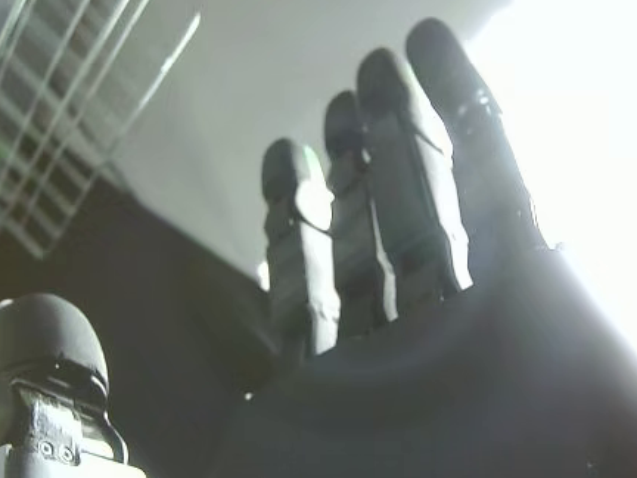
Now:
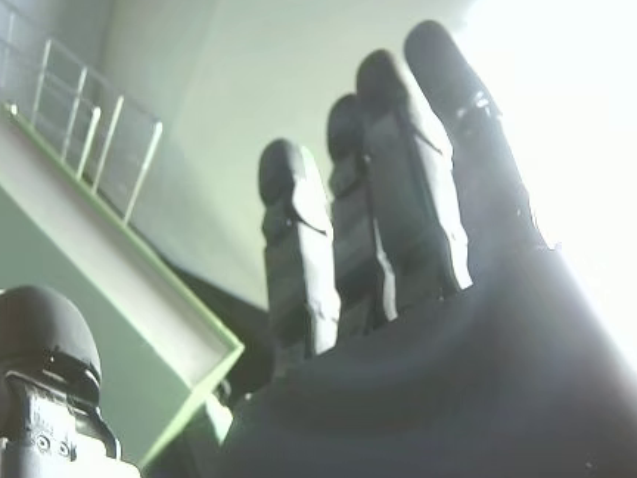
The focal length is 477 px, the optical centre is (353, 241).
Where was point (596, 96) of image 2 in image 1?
[617, 99]
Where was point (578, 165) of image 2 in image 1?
[584, 165]
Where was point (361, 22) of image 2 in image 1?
out of view
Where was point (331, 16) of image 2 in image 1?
out of view
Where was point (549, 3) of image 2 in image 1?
out of view
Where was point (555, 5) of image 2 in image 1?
out of view
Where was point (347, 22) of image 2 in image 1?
out of view
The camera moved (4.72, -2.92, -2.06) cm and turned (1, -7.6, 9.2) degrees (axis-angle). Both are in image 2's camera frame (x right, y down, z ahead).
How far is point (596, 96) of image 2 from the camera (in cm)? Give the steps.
Match in image 1: (617, 99)
Lens distortion: small
Corrected for the turn = (617, 99) rotated by (-1, 7.6, -9.2) degrees = (676, 48)
Shift in x = 676 - 596 = 80 px
Pixels from centre = 676 - 353 = 323 px
Depth = (focal length * move right - pixels from centre * move ahead) / shift = (477 * 4.72 - 323 * (-2.06)) / 80 = (2251.44 - (-665.38)) / 80 = 2916.82 / 80 = 36.5 cm
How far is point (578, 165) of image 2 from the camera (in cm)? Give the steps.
Match in image 1: (584, 165)
Lens distortion: small
Corrected for the turn = (584, 165) rotated by (-1, 7.6, -9.2) degrees = (651, 124)
Shift in x = 651 - 578 = 73 px
Pixels from centre = 651 - 353 = 298 px
Depth = (focal length * move right - pixels from centre * move ahead) / shift = (477 * 4.72 - 298 * (-2.06)) / 73 = (2251.44 - (-613.88)) / 73 = 2865.32 / 73 = 39.3 cm
